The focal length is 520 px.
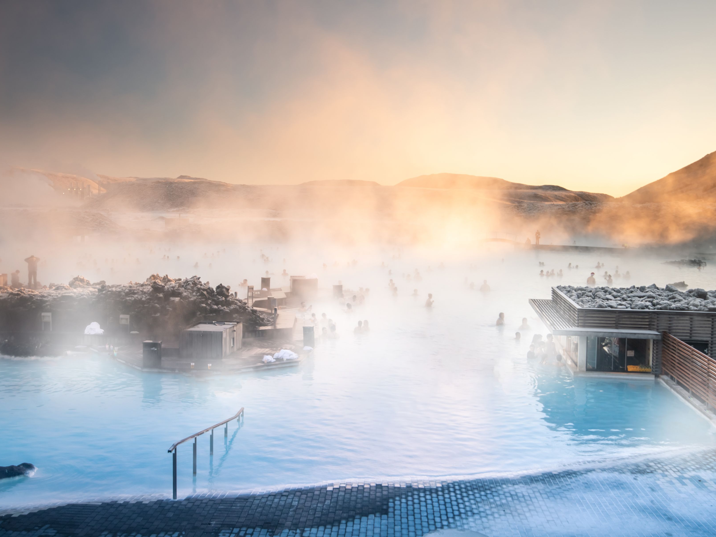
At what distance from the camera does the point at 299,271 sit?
1529 inches

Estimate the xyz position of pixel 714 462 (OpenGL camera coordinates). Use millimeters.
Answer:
(5003, -2729, -7292)

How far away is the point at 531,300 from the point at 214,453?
1271 cm

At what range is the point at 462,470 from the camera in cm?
797

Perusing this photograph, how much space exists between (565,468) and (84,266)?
128 ft

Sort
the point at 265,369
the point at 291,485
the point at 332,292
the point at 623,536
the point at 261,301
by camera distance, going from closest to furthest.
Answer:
the point at 623,536, the point at 291,485, the point at 265,369, the point at 261,301, the point at 332,292

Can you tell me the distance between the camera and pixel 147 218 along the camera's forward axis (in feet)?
257

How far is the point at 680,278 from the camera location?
4000cm

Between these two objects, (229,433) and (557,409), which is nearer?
(229,433)

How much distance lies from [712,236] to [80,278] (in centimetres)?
6106

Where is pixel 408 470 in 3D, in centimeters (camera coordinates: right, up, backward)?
(77, -310, -796)

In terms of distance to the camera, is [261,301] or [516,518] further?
[261,301]

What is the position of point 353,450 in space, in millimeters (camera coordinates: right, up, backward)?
(-80, -3083, -8765)

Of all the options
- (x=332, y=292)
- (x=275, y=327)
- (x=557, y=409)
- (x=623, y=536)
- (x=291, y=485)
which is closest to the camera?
(x=623, y=536)

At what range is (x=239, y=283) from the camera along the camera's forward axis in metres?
31.9

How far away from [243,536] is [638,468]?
5.45 metres

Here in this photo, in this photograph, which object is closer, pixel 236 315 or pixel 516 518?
pixel 516 518

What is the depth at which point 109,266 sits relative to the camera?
3874cm

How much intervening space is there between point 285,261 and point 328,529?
41165 millimetres

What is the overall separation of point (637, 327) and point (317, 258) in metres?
38.7

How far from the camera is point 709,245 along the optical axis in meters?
54.7

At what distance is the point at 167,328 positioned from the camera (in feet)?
55.1

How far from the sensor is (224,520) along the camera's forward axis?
19.5 ft
